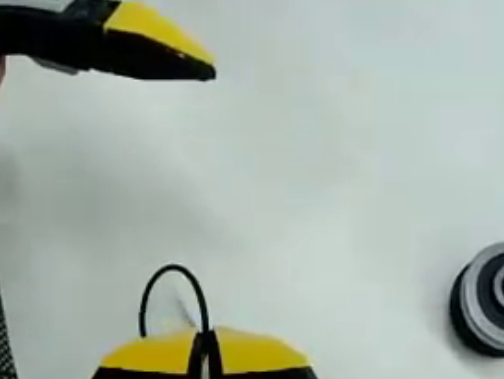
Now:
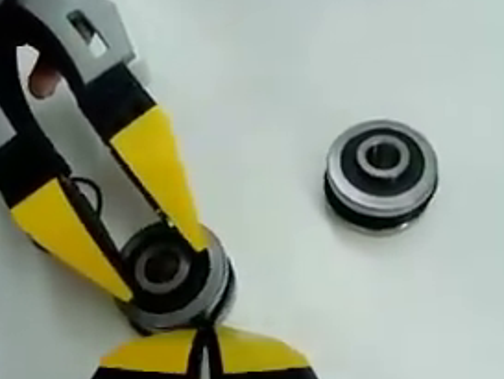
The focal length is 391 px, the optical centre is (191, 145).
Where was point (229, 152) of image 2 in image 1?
[334, 285]
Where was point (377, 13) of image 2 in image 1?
[443, 93]
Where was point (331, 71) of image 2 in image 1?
[418, 171]
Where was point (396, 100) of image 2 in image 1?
[490, 204]
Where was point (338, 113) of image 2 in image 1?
[440, 226]
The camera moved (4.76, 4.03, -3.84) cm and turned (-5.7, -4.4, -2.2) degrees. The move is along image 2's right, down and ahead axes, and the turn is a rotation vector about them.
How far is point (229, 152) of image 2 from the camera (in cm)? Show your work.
In image 1: (334, 285)
Lens distortion: too large to triangulate
Estimated depth ≈ 17.9 cm
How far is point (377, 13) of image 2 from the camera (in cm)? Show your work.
In image 1: (443, 93)
Lens distortion: too large to triangulate
Estimated depth ≈ 22.0 cm
